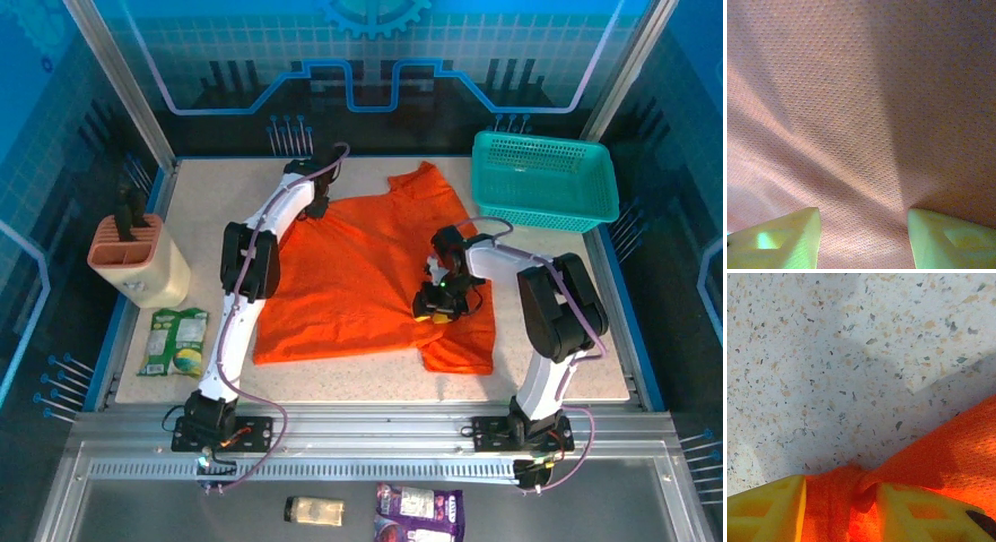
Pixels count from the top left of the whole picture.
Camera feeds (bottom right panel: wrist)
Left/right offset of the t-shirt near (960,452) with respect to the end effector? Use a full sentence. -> The left/right displacement of the t-shirt near (960,452) relative to the tool tip is 44 millimeters to the right.
